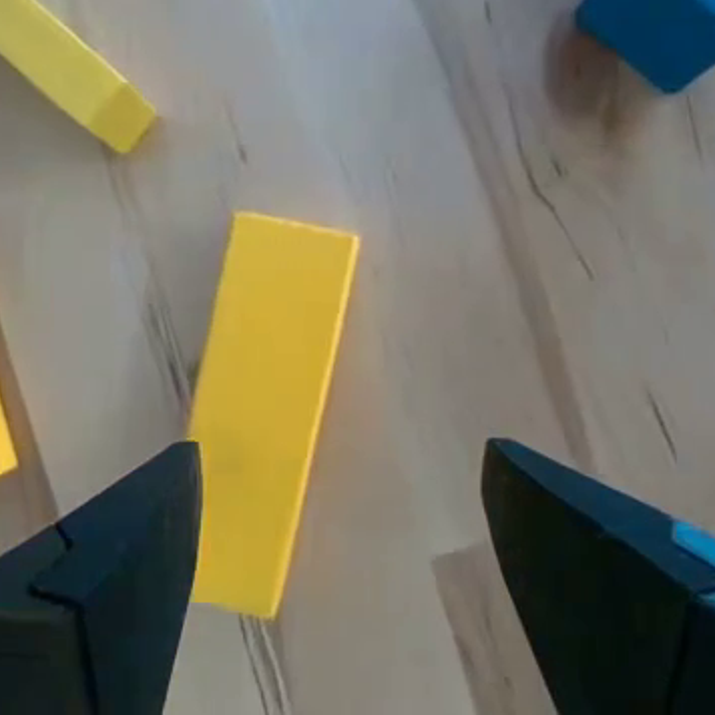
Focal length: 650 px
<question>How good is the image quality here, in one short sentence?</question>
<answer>The image is a little soft and low in detail, but the main shapes and colours are easy to make out.</answer>
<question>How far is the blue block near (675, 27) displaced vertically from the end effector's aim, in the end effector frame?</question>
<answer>up by 7.2 centimetres</answer>
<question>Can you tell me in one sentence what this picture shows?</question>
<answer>A gripper's dark jaws reach over a wood-grained surface with several yellow blocks and a blue one scattered on it.</answer>
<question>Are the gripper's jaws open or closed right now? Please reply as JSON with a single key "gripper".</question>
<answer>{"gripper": "open"}</answer>
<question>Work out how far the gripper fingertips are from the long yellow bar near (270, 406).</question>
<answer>roughly 4.0 centimetres</answer>
